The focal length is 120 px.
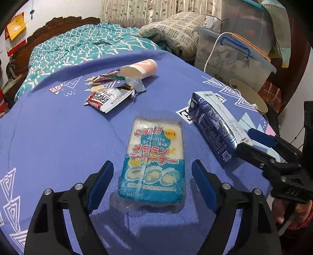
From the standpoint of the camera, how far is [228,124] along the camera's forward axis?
14.2cm

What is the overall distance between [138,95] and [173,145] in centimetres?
16.0

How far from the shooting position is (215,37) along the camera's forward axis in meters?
0.383

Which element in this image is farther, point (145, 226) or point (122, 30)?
point (122, 30)

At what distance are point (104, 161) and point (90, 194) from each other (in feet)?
0.282

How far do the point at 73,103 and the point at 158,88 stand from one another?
0.674ft

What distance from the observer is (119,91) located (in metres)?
0.216

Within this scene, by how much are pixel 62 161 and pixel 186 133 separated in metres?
0.201

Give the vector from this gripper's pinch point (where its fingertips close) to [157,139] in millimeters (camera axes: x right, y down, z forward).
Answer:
(5, -26, 2)

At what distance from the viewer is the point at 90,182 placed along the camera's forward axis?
0.075 meters

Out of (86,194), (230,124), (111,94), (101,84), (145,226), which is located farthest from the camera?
(101,84)

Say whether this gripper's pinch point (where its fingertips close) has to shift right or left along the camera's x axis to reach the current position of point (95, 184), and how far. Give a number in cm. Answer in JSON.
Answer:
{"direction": "left", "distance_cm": 4.2}

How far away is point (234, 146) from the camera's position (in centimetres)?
12.4

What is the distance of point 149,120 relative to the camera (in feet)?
0.486

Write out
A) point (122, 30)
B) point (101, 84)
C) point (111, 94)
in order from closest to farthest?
point (111, 94) → point (101, 84) → point (122, 30)

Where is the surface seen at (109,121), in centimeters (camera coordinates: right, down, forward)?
(-7.4, -1.7, 19.4)

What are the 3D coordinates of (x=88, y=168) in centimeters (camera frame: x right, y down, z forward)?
(-8.7, 4.9, 13.8)

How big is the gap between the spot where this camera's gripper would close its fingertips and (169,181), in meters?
0.032

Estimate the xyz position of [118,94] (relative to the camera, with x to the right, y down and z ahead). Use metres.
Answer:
(-0.066, -0.069, 0.213)

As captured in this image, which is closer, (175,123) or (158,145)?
(158,145)

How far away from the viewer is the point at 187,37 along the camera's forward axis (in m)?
0.500

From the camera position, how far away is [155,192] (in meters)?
0.098

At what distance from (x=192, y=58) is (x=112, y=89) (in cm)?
61.4

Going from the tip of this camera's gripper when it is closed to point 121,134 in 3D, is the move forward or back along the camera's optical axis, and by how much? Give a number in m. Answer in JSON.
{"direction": "forward", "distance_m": 0.047}

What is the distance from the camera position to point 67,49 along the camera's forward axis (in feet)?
2.527

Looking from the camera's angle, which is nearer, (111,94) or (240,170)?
(240,170)

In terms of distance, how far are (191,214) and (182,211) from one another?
1.2 centimetres
